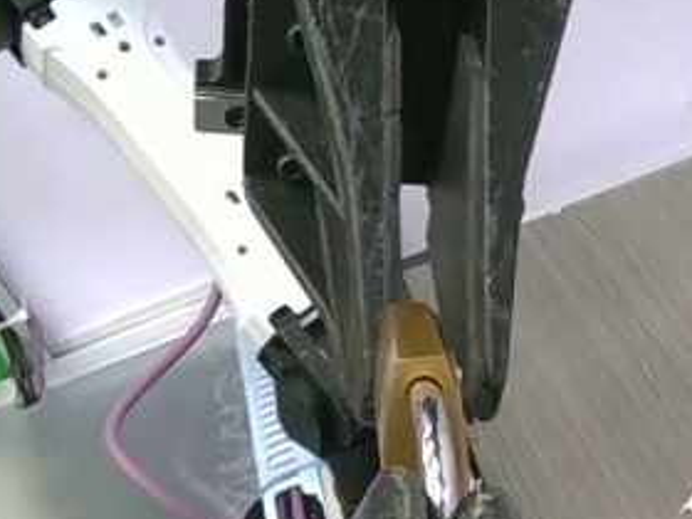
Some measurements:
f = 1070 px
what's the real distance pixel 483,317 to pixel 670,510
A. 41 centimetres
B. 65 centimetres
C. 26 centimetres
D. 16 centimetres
A
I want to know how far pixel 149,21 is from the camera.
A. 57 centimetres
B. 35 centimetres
A
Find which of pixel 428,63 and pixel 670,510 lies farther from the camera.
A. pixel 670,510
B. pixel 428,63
A
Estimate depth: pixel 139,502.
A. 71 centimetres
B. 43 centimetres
A
